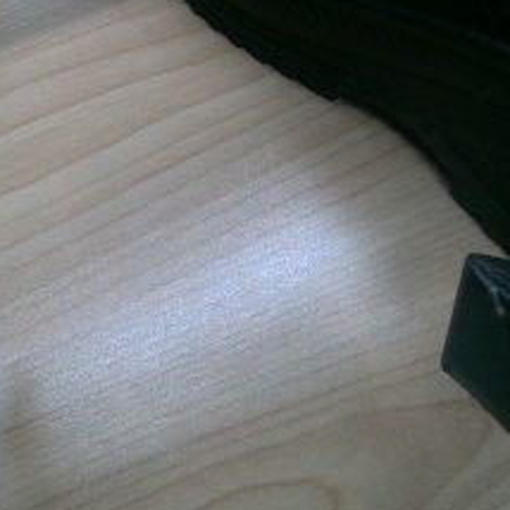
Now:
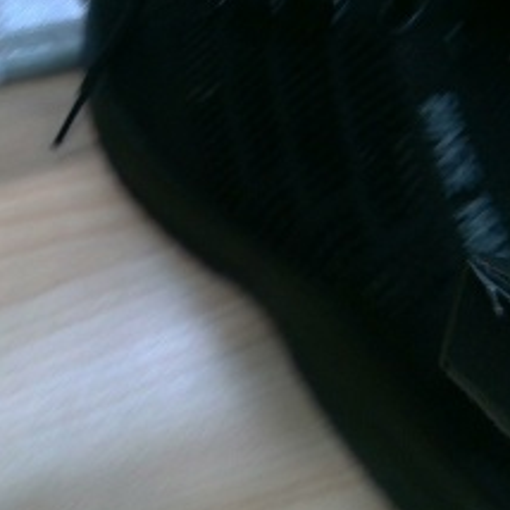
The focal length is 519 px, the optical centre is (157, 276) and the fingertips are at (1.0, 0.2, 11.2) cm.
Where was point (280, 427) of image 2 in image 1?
[424, 281]
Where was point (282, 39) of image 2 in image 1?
out of view
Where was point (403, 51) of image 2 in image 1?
out of view
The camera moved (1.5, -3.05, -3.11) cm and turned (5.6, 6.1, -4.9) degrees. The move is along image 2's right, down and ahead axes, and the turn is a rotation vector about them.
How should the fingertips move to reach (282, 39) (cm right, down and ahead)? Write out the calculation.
In image 1: out of view, so can't triangulate
Depth ≈ 14.0 cm
Right of the camera = (x − centre x) × depth ÷ focal length = (282 − 157) × 14.0 ÷ 519 = 3.4 cm
Down from the camera = (y − centre y) × depth ÷ focal length = (39 − 276) × 14.0 ÷ 519 = -6.4 cm
Offset = (right, down, depth) − fingertips = (3.4, -6.4, 14.0) − (1.0, 0.2, 11.2) = (2.4, -6.6, 2.8) cm
If I closed now, would that point be between the fingertips? no
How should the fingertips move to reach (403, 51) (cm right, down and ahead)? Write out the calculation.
In image 1: out of view, so can't triangulate
Depth ≈ 12.4 cm
Right of the camera = (x − centre x) × depth ÷ focal length = (403 − 157) × 12.4 ÷ 519 = 5.9 cm
Down from the camera = (y − centre y) × depth ÷ focal length = (51 − 276) × 12.4 ÷ 519 = -5.4 cm
Offset = (right, down, depth) − fingertips = (5.9, -5.4, 12.4) − (1.0, 0.2, 11.2) = (4.9, -5.6, 1.2) cm
If I closed now, would that point be between the fingertips? no
